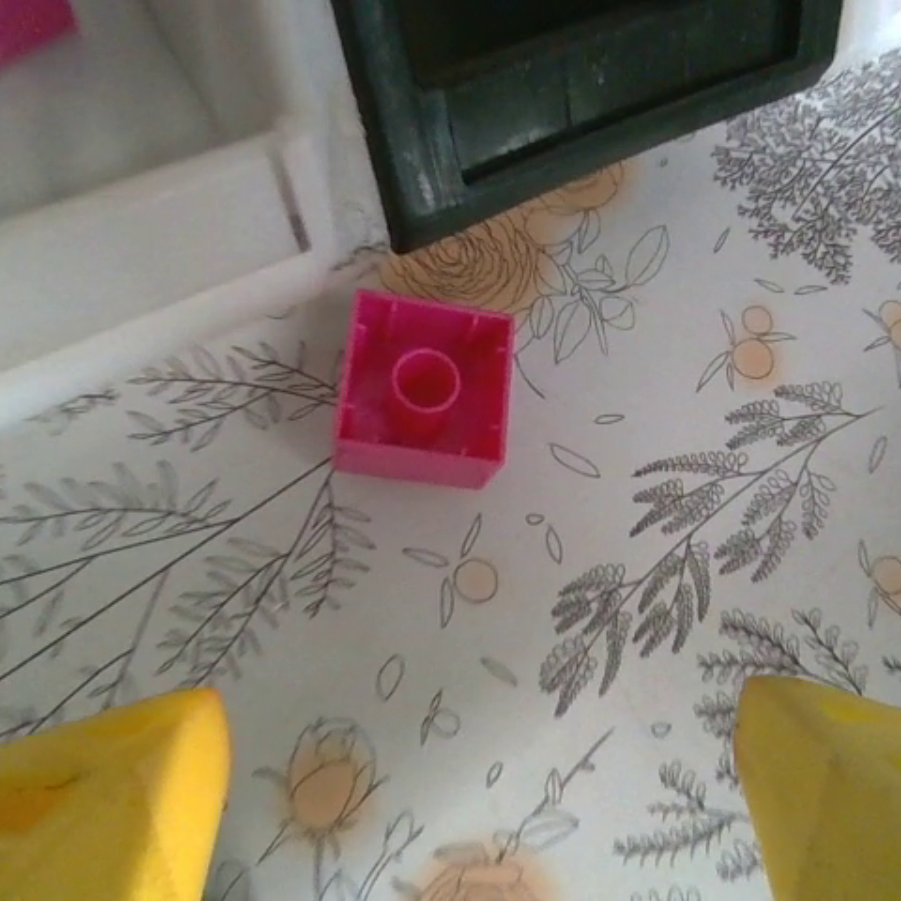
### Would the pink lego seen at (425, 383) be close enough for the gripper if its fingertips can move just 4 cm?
No

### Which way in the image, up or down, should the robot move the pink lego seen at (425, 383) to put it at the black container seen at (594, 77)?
Up

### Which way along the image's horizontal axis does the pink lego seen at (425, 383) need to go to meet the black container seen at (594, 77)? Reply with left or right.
Right

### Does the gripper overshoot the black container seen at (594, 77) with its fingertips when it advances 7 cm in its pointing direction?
No

